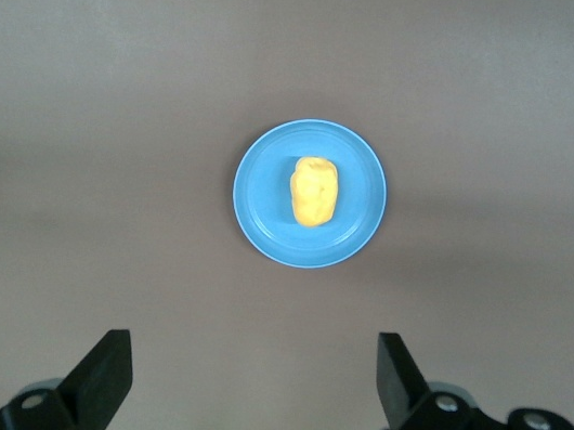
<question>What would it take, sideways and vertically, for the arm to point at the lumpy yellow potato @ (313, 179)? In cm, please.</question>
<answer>right 4.7cm, up 3.2cm</answer>
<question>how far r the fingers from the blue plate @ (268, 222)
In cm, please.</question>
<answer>around 40.1cm</answer>
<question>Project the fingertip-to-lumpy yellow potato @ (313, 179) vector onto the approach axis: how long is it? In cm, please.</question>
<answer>around 34.8cm</answer>
